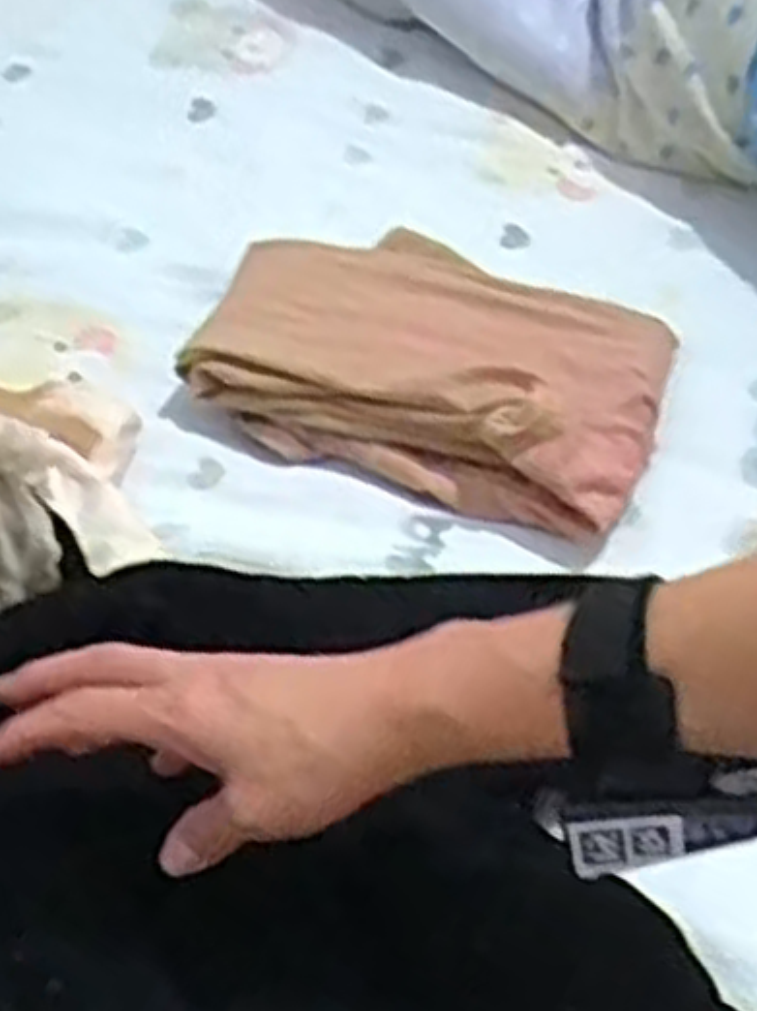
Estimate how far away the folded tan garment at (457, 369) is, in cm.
72.3
